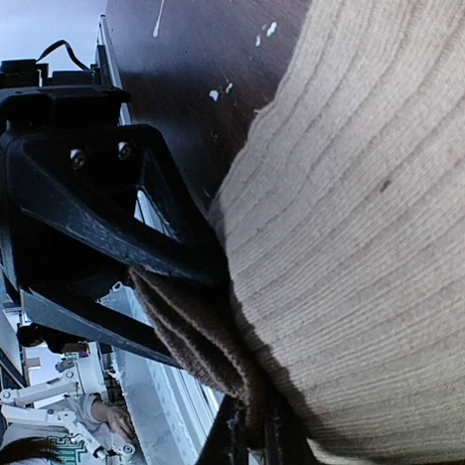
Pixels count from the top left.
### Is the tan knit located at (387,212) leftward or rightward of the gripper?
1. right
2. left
1

